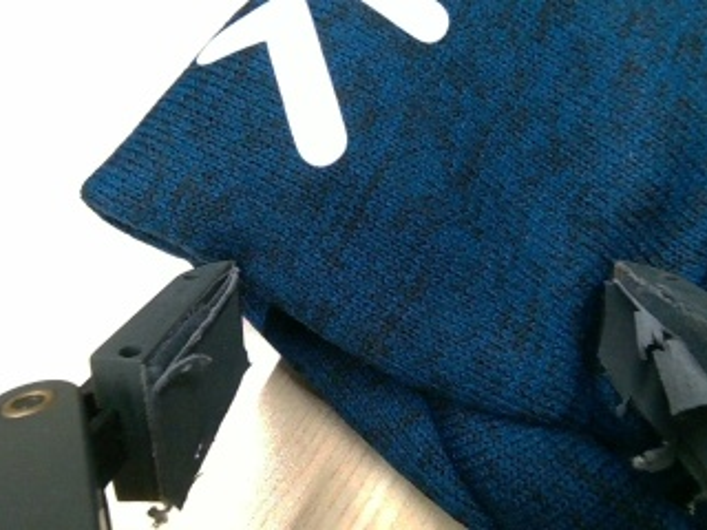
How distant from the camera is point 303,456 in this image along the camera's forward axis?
0.11 meters

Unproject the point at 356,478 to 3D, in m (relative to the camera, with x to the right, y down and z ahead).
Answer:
(0.001, 0.046, 0.104)

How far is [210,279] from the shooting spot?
0.08 meters

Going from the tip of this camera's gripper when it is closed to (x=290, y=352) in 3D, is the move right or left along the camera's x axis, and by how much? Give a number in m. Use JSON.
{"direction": "left", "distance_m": 0.030}

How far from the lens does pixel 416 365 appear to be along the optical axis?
0.09m

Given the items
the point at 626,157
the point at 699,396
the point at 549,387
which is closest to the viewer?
the point at 699,396

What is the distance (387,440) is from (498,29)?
0.355 feet

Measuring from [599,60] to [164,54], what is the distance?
0.13 meters

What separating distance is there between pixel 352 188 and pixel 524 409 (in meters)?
0.06

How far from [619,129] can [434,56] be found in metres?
0.05

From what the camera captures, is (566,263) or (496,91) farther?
(496,91)

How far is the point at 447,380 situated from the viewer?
89mm

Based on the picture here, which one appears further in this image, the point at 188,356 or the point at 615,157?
the point at 615,157

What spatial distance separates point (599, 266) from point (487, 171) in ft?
0.12

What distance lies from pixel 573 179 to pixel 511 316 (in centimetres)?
3.8

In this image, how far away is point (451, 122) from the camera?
12.0cm

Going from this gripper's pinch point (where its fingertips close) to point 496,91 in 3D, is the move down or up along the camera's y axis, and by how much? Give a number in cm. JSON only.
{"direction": "up", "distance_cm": 4.7}

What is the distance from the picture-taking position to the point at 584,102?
0.12m

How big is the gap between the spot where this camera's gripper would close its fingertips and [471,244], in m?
0.01

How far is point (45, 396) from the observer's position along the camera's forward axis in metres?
0.06

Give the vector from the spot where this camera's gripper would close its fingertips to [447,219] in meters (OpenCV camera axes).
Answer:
(0.007, -0.013, 0.005)

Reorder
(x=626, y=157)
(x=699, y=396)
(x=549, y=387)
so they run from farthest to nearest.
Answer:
(x=626, y=157), (x=549, y=387), (x=699, y=396)

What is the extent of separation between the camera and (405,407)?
91 mm

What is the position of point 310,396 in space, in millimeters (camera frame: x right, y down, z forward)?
(-10, 31, 112)

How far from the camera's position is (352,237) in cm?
11.3

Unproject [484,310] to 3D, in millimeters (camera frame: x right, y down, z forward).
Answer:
(30, 10, 109)

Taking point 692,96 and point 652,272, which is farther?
point 692,96
